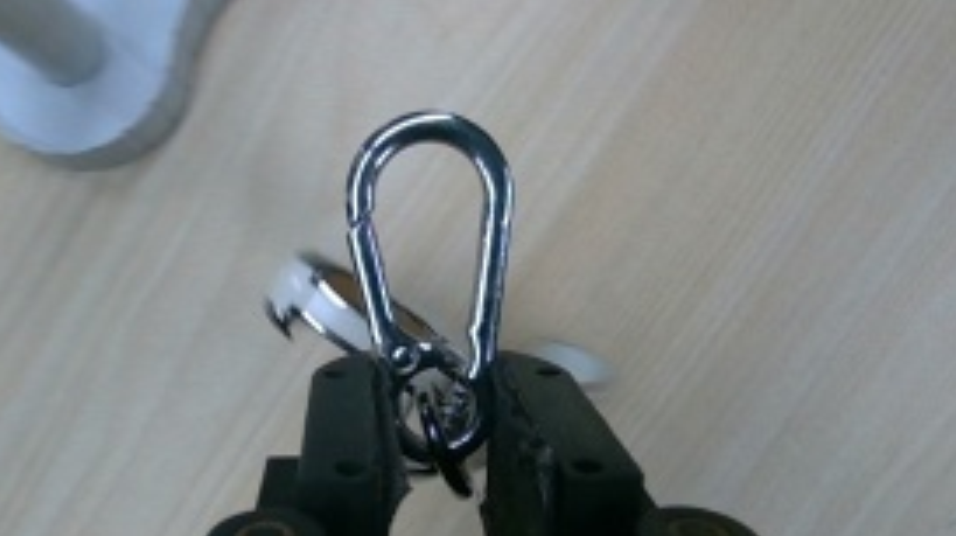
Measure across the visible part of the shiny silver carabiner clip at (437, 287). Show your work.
Physical size ≈ 2.0 cm
Endpoints: (362, 287), (502, 287)
Size in the image = 502 − 362 = 140 px
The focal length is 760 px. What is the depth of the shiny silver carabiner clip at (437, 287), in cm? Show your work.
Depth = focal length × physical size ÷ size in the image = 760 × 2.0 ÷ 140 = 10.9 cm
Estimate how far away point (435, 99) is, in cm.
20.6
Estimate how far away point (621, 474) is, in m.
0.075
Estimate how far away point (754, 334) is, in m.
0.201
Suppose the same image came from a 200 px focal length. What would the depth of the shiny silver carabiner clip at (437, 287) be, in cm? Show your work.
Depth = focal length × physical size ÷ size in the image = 200 × 2.0 ÷ 140 = 2.9 cm
